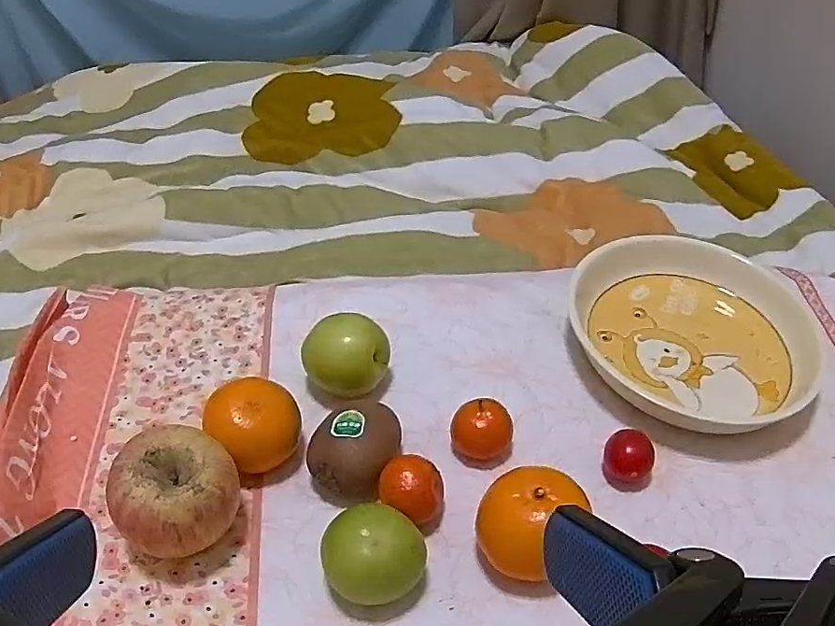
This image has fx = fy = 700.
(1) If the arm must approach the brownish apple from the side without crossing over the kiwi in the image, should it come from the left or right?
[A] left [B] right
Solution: A
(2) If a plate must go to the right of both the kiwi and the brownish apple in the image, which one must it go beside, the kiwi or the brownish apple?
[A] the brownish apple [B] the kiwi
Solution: B
